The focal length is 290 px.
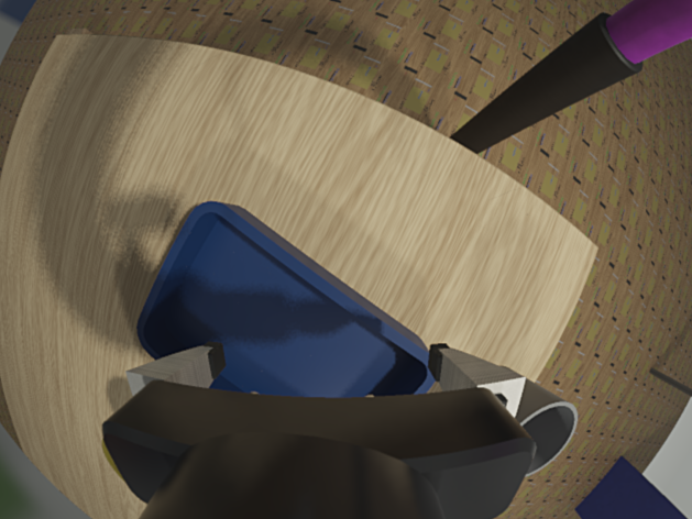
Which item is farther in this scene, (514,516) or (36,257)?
(514,516)

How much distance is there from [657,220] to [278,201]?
2.263 metres

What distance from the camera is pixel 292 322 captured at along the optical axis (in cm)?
21.1

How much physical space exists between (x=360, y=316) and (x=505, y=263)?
0.128m

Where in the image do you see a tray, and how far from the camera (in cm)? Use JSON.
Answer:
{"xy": [274, 316], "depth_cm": 21.0}

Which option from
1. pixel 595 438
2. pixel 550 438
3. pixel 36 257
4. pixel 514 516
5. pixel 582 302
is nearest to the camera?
pixel 550 438

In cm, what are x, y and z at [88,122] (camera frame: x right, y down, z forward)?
(-27.5, -14.6, 19.3)

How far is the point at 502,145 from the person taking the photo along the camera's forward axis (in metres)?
1.043

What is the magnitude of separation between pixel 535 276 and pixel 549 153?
49.36 inches

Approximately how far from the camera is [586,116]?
1009 millimetres

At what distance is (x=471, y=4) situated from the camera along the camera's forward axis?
0.953m

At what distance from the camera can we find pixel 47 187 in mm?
200

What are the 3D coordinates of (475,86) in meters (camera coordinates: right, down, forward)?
(0.570, -0.762, 1.013)

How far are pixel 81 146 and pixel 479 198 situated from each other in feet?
1.282

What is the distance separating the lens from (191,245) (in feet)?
0.611

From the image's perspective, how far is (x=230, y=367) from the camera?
21.6cm

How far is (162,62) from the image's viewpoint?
0.617 ft
